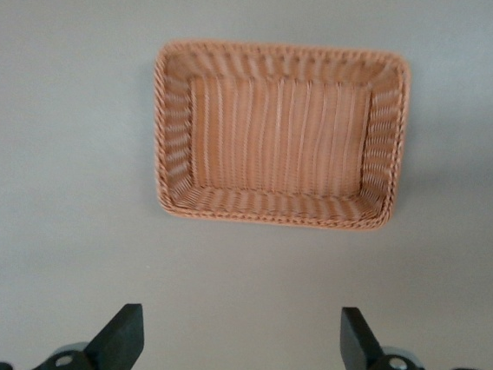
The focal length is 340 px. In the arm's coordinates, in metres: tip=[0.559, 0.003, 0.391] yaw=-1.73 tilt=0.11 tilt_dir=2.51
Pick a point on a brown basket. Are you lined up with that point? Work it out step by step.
Brown basket: at (275, 134)
Spot straight below the gripper: (269, 193)
Offset right in the picture ≈ 0.010 m
Offset up in the picture ≈ 0.094 m
Picture right, in the arm's axes = (cos(yaw), sin(yaw)) = (cos(-1.73), sin(-1.73)) = (-0.159, -0.987)
Picture up, in the arm's axes = (-sin(yaw), cos(yaw)) = (0.987, -0.159)
Move = offset right * picture right + offset up * picture up = 0.010 * (-0.159, -0.987) + 0.094 * (0.987, -0.159) = (0.091, -0.025) m
Target = tip + move = (0.559, 0.003) + (0.091, -0.025) = (0.650, -0.022) m
Length of the move = sqrt(0.091^2 + (-0.025)^2) = 0.094 m
Lined up (within 0.02 m)? 0.094 >= 0.02, so no
